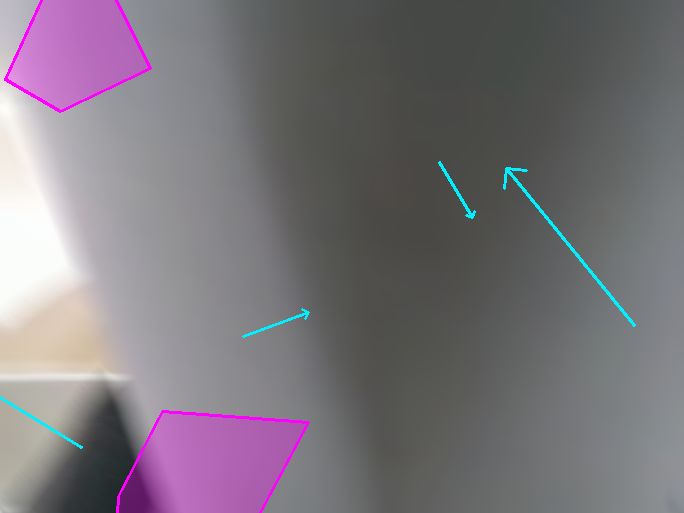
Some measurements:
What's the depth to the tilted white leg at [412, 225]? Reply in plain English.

It's roughly 1.7 inches from the lens.

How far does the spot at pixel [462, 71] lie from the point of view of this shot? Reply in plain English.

Maybe 1.5 inches.

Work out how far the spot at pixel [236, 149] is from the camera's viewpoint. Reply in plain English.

1.7 inches.

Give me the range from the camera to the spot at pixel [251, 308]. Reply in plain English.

Maybe 1.9 inches.

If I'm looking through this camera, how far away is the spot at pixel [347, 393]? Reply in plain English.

It's roughly 1.9 inches from the lens.

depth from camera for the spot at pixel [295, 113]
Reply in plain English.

That's 1.6 inches.

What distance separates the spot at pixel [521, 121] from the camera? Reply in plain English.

Close to 1.6 inches.

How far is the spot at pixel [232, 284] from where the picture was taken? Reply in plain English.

Its depth is about 1.9 inches.

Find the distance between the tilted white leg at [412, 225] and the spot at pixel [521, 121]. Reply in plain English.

Roughly 0.3 inches.

